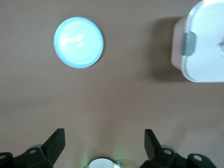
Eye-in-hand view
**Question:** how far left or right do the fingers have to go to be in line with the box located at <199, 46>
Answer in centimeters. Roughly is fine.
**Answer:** 27 to the right

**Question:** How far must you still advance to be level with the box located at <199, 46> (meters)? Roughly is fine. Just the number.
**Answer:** 0.25

